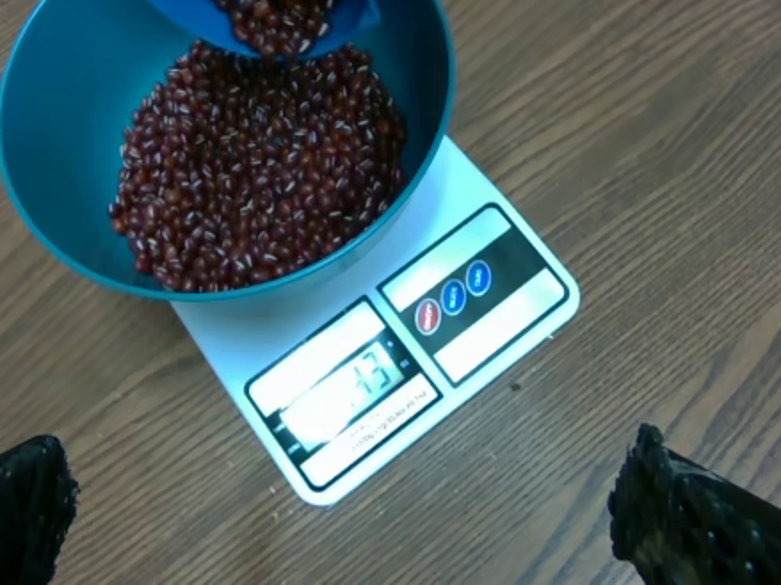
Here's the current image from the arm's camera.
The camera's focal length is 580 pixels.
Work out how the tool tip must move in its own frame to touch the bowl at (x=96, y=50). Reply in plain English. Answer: The bowl at (x=96, y=50) is 112 millimeters to the left, 47 millimeters up and 196 millimeters forward.
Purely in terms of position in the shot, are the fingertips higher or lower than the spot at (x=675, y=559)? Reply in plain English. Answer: In the shot, the fingertips appear higher than the spot at (x=675, y=559).
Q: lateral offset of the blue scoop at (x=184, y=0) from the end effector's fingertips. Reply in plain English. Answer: 62 millimeters to the left to line up with the blue scoop at (x=184, y=0).
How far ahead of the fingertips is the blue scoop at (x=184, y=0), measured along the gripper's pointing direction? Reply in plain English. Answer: Close to 161 millimeters.
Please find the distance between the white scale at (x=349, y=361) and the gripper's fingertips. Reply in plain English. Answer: Around 158 millimeters to the white scale at (x=349, y=361).
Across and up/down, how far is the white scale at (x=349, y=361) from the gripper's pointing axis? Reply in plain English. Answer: To center the white scale at (x=349, y=361) on the tool axis, the gripper moves 2 millimeters to the left and 76 millimeters down.
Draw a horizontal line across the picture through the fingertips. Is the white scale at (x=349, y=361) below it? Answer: No.
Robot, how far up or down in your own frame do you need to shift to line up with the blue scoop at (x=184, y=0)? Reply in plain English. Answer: Offset is 67 millimeters up.
